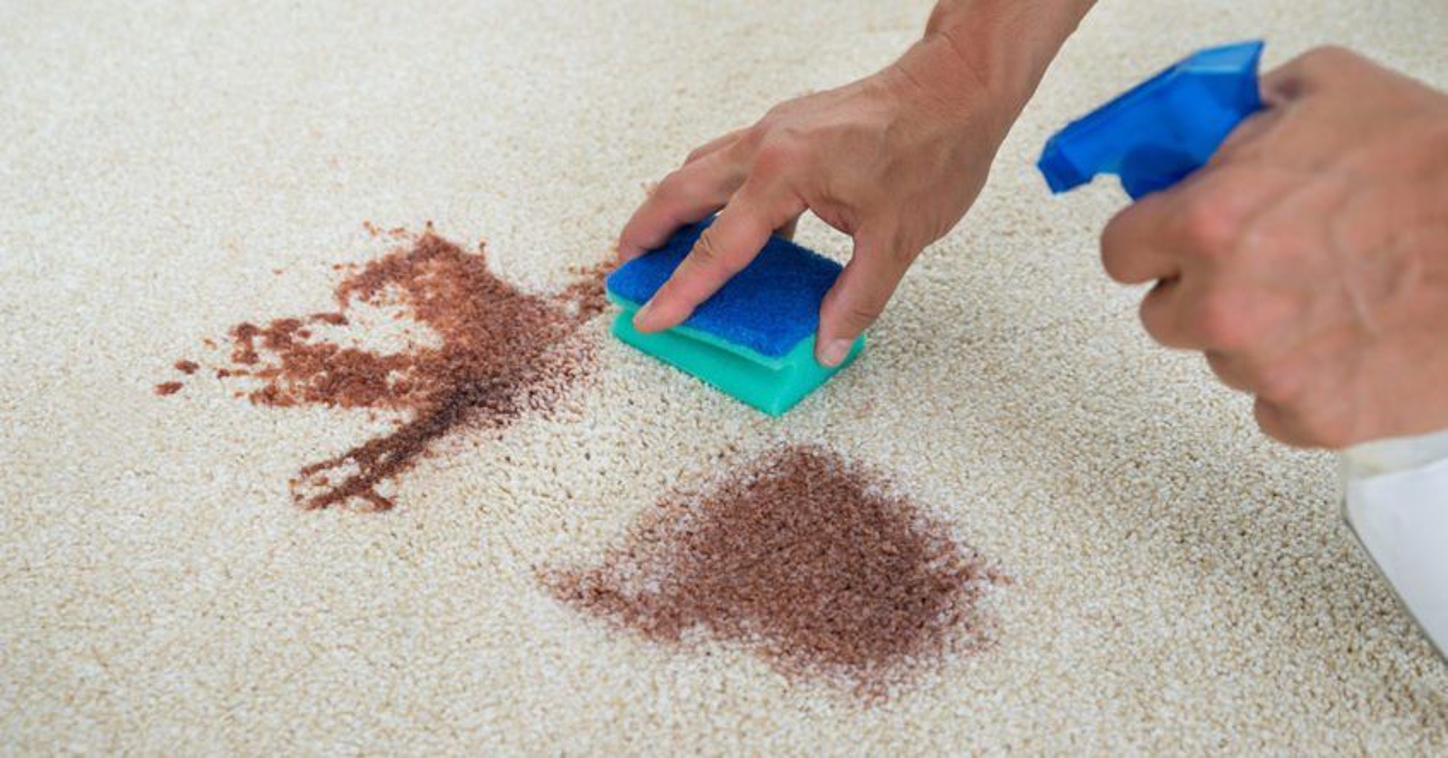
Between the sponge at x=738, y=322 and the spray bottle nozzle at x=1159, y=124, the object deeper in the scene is the sponge.
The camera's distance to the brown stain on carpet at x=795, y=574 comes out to 653 millimeters.
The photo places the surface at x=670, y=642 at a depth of 636 millimeters.
